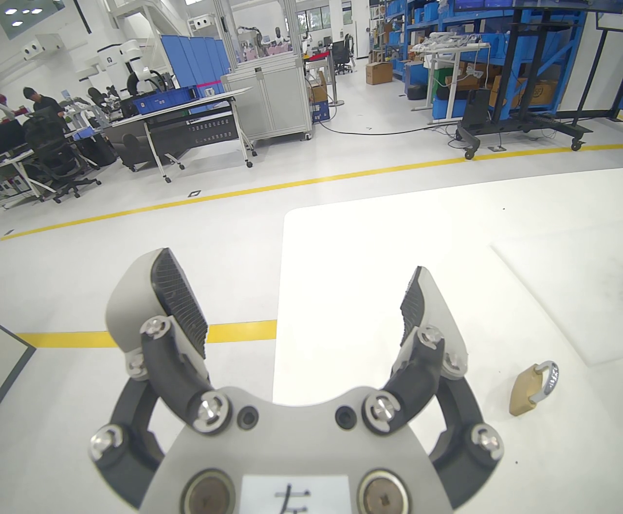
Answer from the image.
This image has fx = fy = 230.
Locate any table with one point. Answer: (370, 252)
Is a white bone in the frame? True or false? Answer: false
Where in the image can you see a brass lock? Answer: (528, 392)
